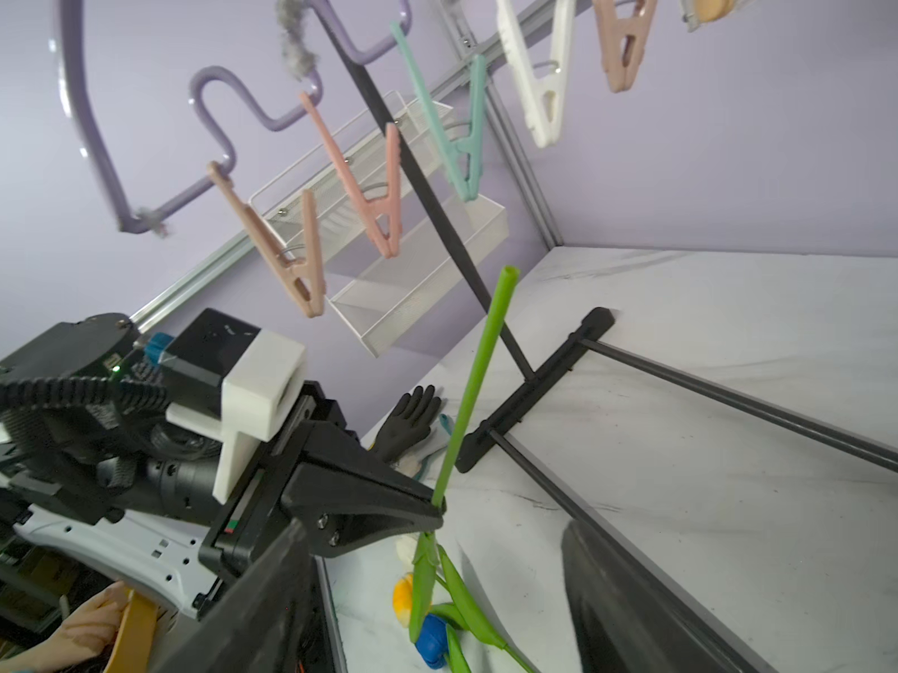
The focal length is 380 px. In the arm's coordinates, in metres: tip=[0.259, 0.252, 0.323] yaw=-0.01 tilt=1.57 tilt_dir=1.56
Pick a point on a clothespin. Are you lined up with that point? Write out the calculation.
Clothespin: at (541, 124)
Where the gripper would land if it went straight down: below the image
Error right in the image ~ 0.092 m
Error up in the image ~ 0.153 m
Image right, in the arm's axes = (cos(yaw), sin(yaw)) = (cos(-0.01), sin(-0.01)) = (1.000, -0.010)
Image up, in the arm's axes = (-sin(yaw), cos(yaw)) = (0.010, 1.000)
Move = error right * image right + error up * image up = 0.092 * (1.000, -0.010) + 0.153 * (0.010, 1.000) = (0.094, 0.152) m
Target = tip + move = (0.259, 0.252) + (0.094, 0.152) = (0.353, 0.404) m
Distance to move = sqrt(0.094**2 + 0.152**2) = 0.179 m
Lined up (within 0.02 m)? 0.179 >= 0.02, so no
